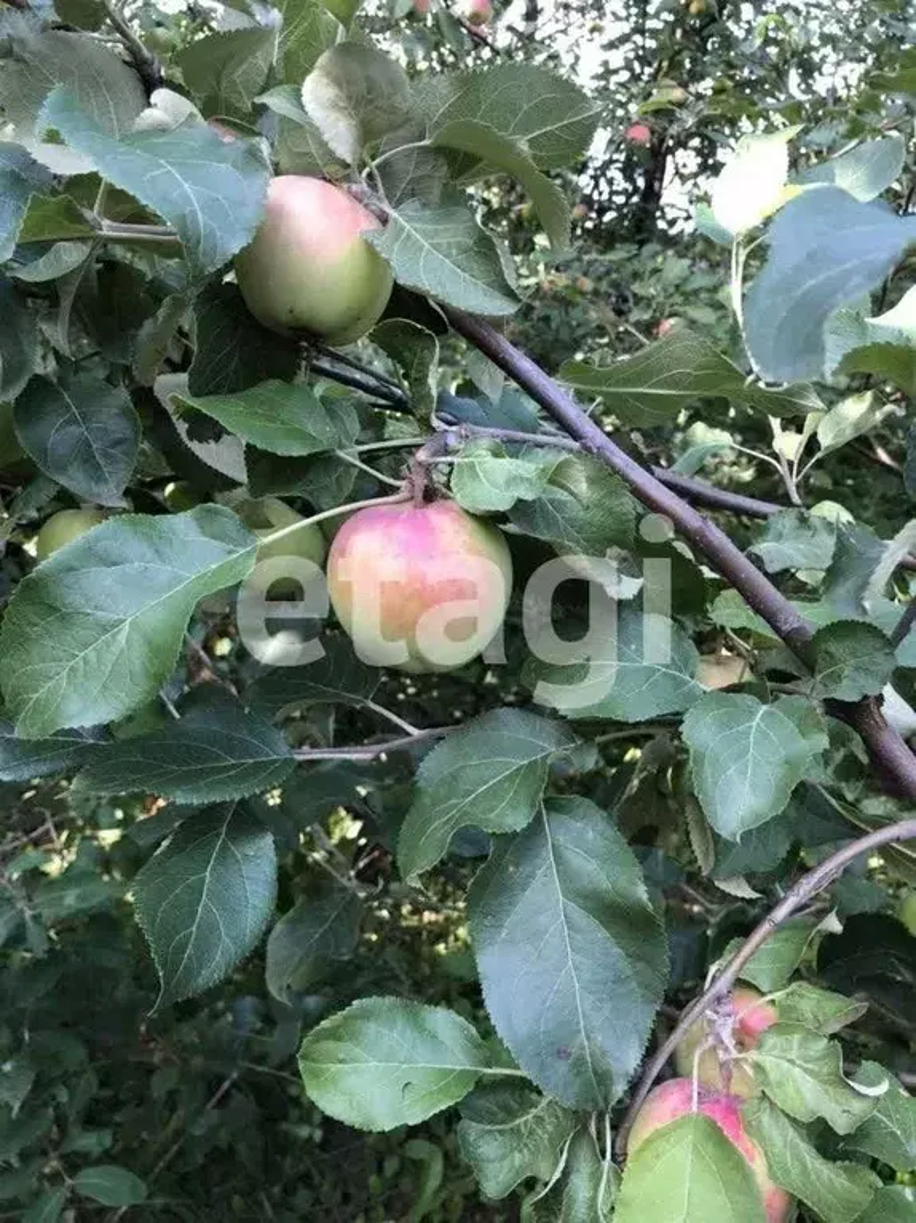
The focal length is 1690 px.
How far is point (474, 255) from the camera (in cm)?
54.2
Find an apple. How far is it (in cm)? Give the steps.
Location: (418, 584)
Endpoints: (327, 571), (508, 598)
Apparent size = sqrt((508 - 327)**2 + (598 - 571)**2) = 183 px
Actual size ~ 6.0 cm
Distance from the camera = focal length * actual size / apparent size = 1690 * 6.0 / 183 = 55.4 cm
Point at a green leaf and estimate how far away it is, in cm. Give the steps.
Location: (570, 952)
Endpoints: (551, 799), (592, 1108)
Apparent size = sqrt((592 - 551)**2 + (1108 - 799)**2) = 312 px
Actual size ~ 10.1 cm
Distance from the camera = focal length * actual size / apparent size = 1690 * 10.1 / 312 = 54.7 cm
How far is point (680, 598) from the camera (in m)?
0.615
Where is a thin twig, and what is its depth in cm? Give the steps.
Location: (374, 747)
Endpoints: (297, 759), (457, 729)
Apparent size = sqrt((457 - 297)**2 + (759 - 729)**2) = 163 px
Actual size ~ 6.1 cm
Distance from the camera = focal length * actual size / apparent size = 1690 * 6.1 / 163 = 63.2 cm
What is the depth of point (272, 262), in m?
0.545
